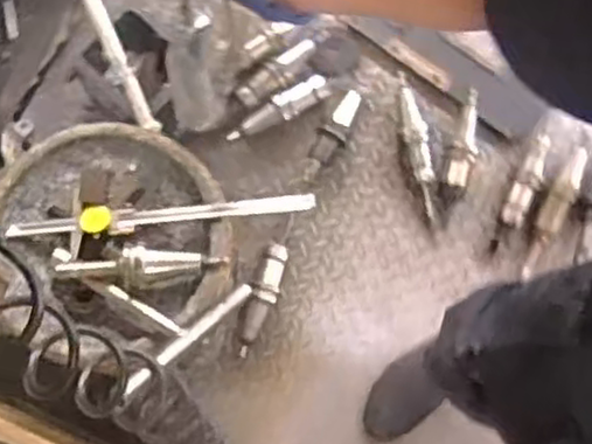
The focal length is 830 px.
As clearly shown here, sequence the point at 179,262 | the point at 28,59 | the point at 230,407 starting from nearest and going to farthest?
the point at 28,59 → the point at 179,262 → the point at 230,407

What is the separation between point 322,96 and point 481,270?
0.39 metres

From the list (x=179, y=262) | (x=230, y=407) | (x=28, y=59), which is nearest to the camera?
(x=28, y=59)

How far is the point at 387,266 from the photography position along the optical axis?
4.482 feet

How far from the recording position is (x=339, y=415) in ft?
4.33

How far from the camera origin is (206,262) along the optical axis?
39.77 inches

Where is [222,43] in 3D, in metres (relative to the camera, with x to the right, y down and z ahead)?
(-0.101, -0.245, 1.133)

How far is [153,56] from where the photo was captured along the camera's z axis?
1.34m

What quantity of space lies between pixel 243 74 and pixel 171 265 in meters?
0.48

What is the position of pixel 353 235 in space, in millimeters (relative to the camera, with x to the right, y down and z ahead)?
(95, 22, 1372)

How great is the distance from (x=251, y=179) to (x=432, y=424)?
49.8cm

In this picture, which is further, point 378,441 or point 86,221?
point 378,441

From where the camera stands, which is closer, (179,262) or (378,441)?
(179,262)

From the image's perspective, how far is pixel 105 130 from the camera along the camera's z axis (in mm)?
1042

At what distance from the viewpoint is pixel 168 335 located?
992 millimetres

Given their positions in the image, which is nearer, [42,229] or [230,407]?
[42,229]

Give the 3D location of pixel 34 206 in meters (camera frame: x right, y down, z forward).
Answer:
(-0.330, -0.020, 1.033)

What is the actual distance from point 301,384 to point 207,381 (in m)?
0.15

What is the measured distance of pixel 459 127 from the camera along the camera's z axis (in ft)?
4.47

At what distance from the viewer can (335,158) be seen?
1380 mm

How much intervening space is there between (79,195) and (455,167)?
0.62 m

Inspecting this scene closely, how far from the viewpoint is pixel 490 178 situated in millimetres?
1341

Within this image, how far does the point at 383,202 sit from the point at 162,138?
46.7 centimetres
